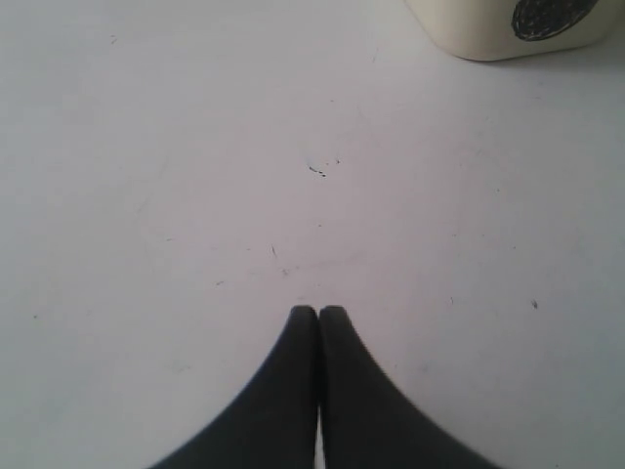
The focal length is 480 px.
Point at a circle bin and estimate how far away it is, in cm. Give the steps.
Position in the image: (488, 29)
Edges: (425, 30), (608, 30)
Size in pixels = 608 - 425 = 183 px
Physical size ≈ 14.6 cm
Depth = focal length × physical size / size in pixels = 480 × 14.6 / 183 = 38.3 cm
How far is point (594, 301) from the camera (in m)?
0.241
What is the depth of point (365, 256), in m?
0.264
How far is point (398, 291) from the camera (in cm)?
24.8
